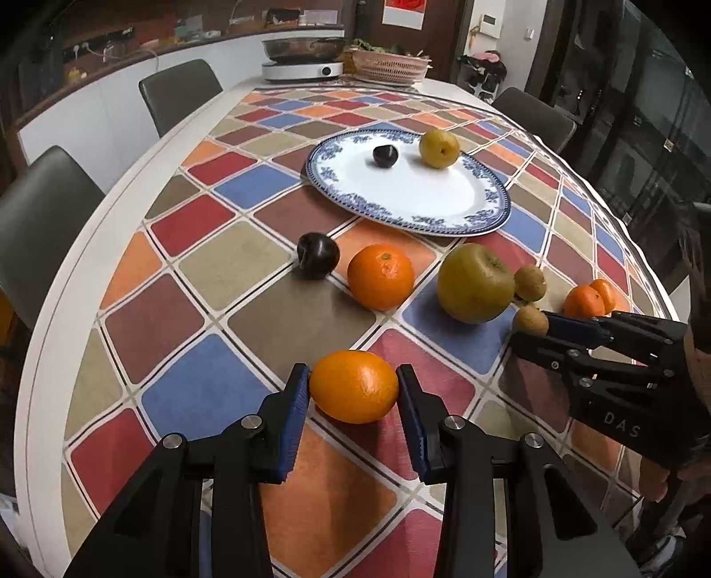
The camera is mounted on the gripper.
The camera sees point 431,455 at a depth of 6.6 centimeters.
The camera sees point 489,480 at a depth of 5.0 centimeters.
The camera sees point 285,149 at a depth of 29.2 centimeters.
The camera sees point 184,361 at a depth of 13.8 centimeters.
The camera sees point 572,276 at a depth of 20.9 centimeters.
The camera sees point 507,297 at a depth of 14.1 centimeters.
